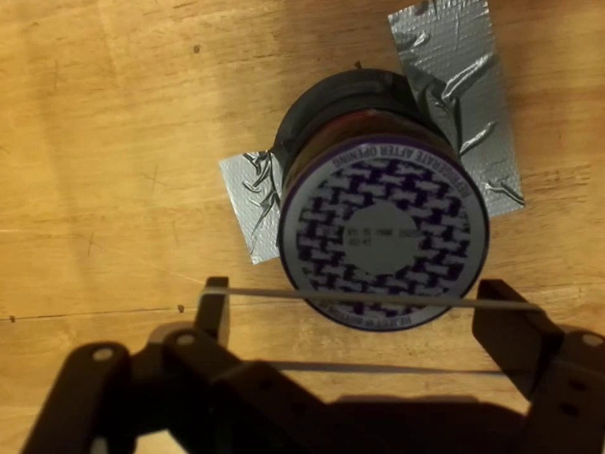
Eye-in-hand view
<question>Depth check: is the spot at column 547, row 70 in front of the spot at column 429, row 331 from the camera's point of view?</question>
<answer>yes</answer>
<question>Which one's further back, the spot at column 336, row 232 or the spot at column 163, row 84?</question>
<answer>spot at column 163, row 84</answer>
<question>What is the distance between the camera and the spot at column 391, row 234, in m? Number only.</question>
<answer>0.156</answer>
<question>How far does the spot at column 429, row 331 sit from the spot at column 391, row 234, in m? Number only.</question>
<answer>0.176</answer>
